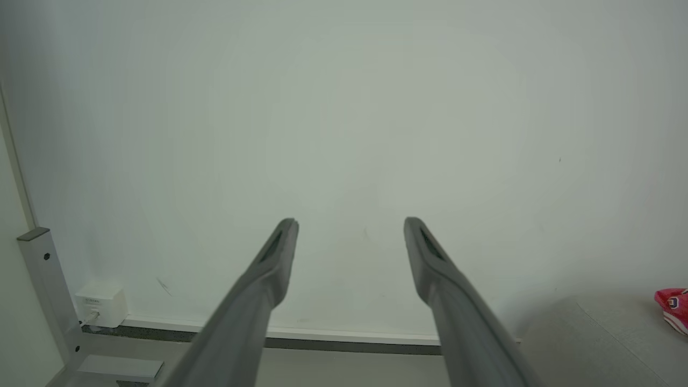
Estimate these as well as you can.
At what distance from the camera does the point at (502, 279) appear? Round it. Somewhere near 69cm.
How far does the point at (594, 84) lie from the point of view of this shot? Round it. Maybe 52cm.
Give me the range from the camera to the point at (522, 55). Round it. Depth: 50cm.
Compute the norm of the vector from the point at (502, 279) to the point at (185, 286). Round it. Somewhere around 82cm.
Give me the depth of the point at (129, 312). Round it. It's 66cm away.
